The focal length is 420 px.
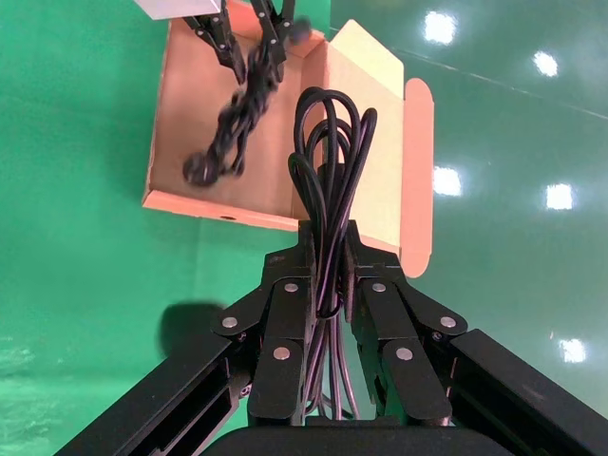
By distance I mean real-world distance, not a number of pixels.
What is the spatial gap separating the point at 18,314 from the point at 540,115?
850 mm

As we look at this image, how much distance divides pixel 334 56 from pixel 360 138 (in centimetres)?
40.5

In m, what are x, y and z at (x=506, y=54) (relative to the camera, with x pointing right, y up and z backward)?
(0.368, 0.314, -0.749)

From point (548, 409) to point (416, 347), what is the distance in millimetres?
26

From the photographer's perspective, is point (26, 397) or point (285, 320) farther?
point (26, 397)

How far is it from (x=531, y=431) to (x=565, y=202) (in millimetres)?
815

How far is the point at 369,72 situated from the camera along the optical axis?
22.42 inches

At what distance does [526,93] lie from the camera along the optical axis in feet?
2.481

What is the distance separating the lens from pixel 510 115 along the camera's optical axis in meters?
0.725

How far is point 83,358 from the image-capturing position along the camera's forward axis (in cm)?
38.1

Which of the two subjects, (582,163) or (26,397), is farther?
(582,163)

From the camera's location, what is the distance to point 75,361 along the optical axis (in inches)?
14.89

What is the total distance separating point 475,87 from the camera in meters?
0.694

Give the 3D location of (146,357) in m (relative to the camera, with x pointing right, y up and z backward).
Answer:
(-0.155, -0.128, -0.405)

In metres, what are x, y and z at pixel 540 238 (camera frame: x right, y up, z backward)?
(0.405, -0.019, -0.708)

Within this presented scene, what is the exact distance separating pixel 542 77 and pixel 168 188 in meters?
0.739

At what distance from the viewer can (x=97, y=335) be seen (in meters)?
0.389

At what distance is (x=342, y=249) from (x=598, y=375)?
2.659 ft

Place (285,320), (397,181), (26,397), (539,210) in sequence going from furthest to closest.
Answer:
(539,210), (397,181), (26,397), (285,320)

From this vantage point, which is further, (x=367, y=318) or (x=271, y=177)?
(x=271, y=177)

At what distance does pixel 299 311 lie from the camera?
4.04 inches

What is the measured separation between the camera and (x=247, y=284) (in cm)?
46.2

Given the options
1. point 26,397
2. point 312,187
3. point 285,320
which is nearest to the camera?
point 285,320
